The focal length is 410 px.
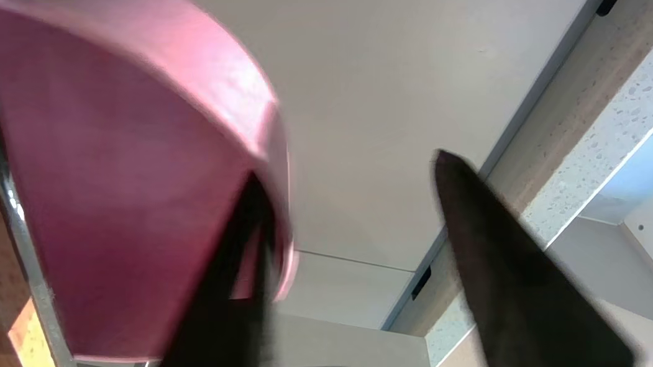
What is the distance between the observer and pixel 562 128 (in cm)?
25.6

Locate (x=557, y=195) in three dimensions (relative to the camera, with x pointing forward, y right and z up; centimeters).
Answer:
(27.0, 15.5, -0.8)

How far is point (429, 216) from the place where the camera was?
0.323m

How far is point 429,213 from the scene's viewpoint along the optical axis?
0.321 metres

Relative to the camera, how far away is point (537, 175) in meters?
0.271

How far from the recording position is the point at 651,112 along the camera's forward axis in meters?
0.230

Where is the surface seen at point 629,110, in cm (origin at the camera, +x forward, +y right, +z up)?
(23.1, 17.4, 4.2)

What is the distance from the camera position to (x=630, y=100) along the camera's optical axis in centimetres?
22.7

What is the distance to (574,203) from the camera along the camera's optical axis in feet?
0.899

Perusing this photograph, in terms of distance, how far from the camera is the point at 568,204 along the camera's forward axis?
10.82 inches

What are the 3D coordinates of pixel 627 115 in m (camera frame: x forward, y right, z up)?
(0.233, 0.175, 0.040)

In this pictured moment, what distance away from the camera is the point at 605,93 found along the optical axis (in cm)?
23.2
